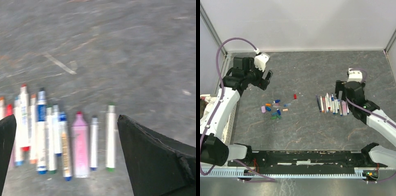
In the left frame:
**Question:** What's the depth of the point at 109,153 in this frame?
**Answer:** Roughly 28.6 cm from the viewpoint.

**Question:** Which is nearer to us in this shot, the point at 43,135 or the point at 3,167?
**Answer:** The point at 3,167, by the look of it.

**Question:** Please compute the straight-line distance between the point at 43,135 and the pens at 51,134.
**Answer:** Just about 1.5 cm.

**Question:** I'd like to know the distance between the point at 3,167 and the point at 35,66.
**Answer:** It comes to 22.6 cm.

